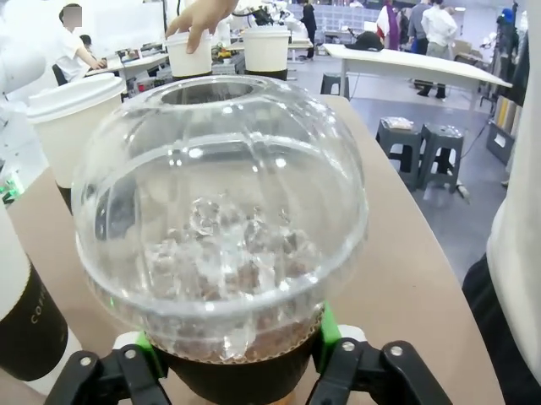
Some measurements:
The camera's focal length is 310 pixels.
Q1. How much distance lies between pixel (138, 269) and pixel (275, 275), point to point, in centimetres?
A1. 3.6 centimetres

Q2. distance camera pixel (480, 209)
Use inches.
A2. 68.0 inches

